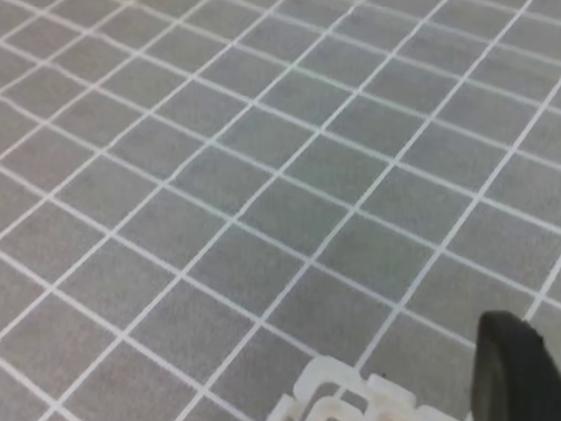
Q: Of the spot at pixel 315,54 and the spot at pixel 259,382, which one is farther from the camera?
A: That's the spot at pixel 315,54.
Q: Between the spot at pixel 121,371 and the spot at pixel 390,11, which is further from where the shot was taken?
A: The spot at pixel 390,11 is the more distant one.
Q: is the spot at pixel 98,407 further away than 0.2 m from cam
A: Yes
